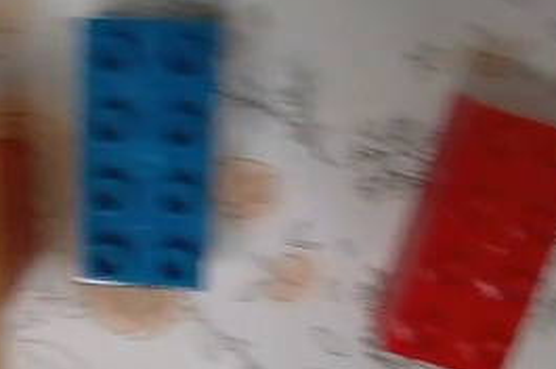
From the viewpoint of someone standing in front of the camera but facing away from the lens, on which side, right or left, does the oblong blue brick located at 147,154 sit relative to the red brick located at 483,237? left
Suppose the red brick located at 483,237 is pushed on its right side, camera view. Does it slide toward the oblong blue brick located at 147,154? yes
